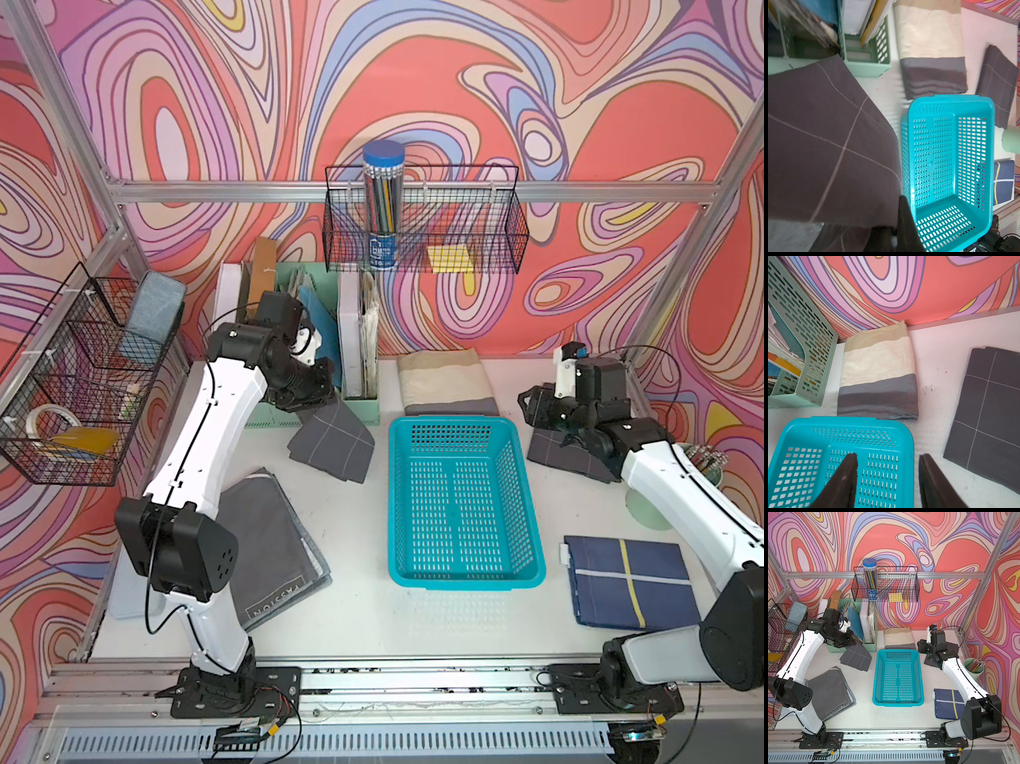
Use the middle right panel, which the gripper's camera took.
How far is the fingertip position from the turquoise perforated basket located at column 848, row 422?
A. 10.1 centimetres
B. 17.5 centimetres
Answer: B
